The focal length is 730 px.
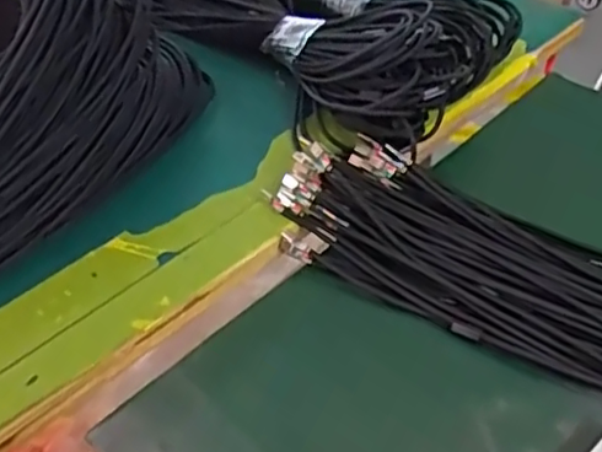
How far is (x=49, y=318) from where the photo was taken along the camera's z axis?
1.541 ft

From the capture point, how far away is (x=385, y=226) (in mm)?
509

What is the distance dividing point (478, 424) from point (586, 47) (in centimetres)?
188.1

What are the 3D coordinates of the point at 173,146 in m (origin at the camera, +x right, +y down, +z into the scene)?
(-0.102, -0.064, 0.582)

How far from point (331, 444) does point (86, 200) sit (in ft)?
0.788

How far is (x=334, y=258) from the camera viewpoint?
51.3 cm

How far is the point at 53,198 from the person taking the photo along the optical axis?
19.60 inches

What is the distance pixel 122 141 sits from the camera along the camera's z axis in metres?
0.531

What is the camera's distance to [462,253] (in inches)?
19.77

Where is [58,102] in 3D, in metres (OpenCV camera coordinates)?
(-0.166, -0.084, 0.491)

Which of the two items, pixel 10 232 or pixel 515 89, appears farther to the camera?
pixel 515 89

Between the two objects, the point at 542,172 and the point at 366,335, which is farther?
the point at 542,172

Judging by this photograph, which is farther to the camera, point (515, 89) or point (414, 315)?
point (515, 89)

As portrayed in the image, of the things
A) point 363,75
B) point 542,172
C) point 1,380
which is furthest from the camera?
point 542,172

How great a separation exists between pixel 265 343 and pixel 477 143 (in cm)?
26.6

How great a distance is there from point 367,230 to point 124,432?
209mm

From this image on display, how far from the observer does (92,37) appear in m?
0.506

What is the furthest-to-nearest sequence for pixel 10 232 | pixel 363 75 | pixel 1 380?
pixel 363 75 > pixel 10 232 > pixel 1 380

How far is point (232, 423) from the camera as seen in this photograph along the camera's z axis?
438 mm

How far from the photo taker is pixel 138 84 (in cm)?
53.6

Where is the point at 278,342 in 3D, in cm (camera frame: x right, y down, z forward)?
(-1.5, 7.4, 46.8)

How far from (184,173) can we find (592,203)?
13.45 inches

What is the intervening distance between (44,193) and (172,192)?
124 mm
